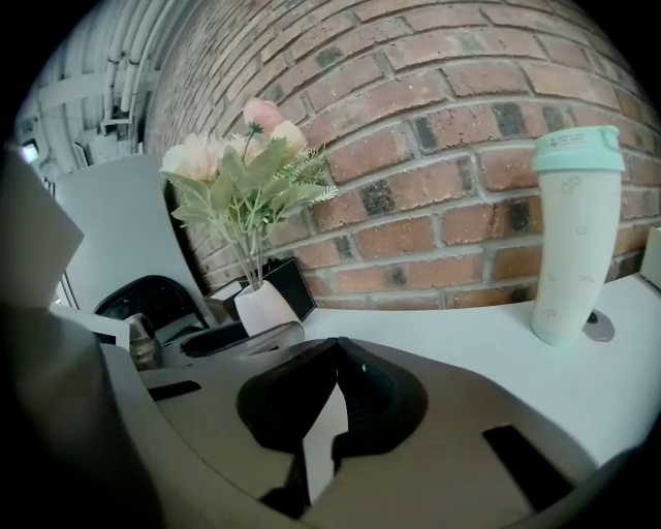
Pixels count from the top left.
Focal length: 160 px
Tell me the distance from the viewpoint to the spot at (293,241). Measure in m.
Estimated at 0.284 m.
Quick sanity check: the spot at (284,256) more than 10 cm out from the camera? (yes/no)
yes
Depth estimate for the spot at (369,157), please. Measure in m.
The spot at (369,157) sits about 0.173 m away.
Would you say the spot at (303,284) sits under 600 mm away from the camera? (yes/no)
yes
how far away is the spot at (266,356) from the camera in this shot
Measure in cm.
Maybe 7.9 cm.
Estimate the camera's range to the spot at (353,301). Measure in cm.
I'd estimate 27.7 cm.
